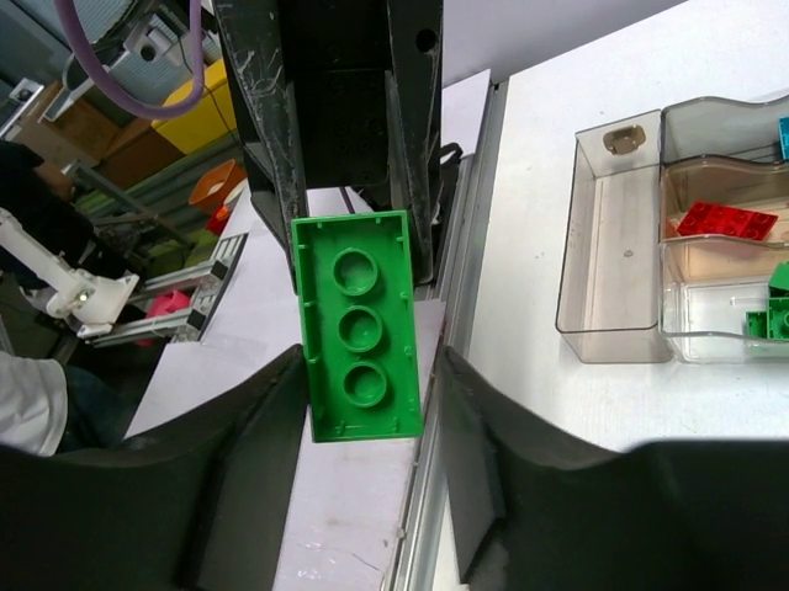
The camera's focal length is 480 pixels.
Question: The smoky grey bin seen at (612, 235) is fixed. To meet it, should the green lego seen at (358, 328) go farther from the camera or closer to the camera? Reply with one of those two words.
Answer: farther

Question: Given a maximum fingertip travel of 18 cm, is the red lego seen at (727, 219) within reach of the gripper? Answer yes or no.
Answer: no

Question: Looking across the image horizontally, which side of the smoky grey bin seen at (612, 235) are the gripper fingers on?
Answer: left

Question: Is the red lego seen at (727, 219) down or up from the green lego seen at (358, 328), going by the image?
Answer: up

Question: Imagine someone sliding the red lego seen at (727, 219) over to the green lego seen at (358, 328). Right or left, in the image?
Answer: left

